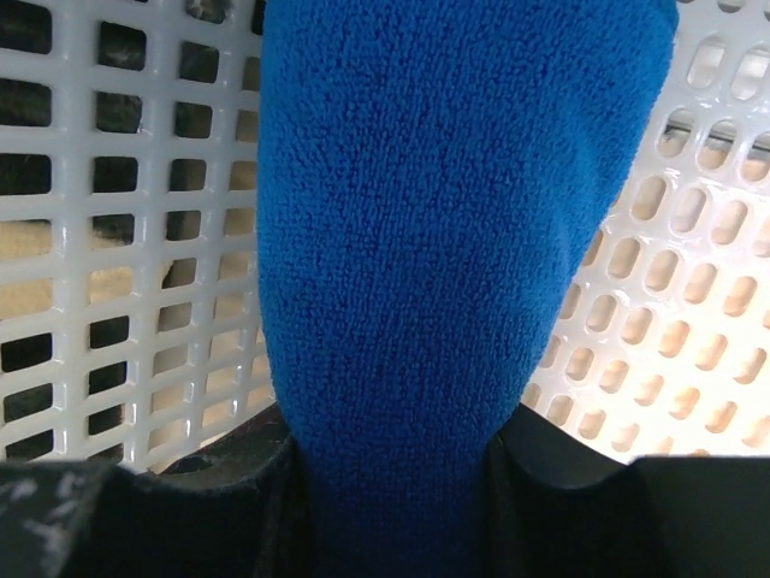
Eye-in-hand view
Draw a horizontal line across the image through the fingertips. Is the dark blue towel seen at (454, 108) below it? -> No.
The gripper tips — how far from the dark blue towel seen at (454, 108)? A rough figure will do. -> ~9 centimetres.
